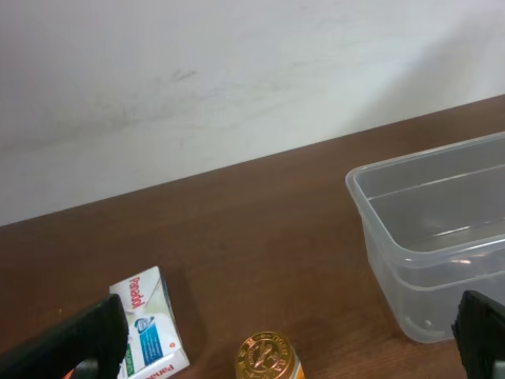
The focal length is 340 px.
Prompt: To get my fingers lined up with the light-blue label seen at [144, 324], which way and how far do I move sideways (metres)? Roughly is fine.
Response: left by 0.13 metres

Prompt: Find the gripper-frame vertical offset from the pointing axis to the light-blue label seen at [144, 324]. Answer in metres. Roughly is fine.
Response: down by 0.16 metres

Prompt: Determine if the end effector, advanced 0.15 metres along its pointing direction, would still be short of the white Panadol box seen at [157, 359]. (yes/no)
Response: no

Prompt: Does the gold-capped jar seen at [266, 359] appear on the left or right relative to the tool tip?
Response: left

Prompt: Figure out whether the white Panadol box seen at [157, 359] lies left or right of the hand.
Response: left

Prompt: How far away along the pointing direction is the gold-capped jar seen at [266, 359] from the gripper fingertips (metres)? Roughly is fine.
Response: approx. 0.08 metres

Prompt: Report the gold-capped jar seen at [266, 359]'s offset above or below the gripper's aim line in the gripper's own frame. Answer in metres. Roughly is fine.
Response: down by 0.12 metres

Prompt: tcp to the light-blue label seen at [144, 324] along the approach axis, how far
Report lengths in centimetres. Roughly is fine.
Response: approx. 14 centimetres

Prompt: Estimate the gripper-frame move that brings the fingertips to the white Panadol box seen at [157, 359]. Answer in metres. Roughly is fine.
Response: left by 0.11 metres, down by 0.16 metres, forward by 0.11 metres

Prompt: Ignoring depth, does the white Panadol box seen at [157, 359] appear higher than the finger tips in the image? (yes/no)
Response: no

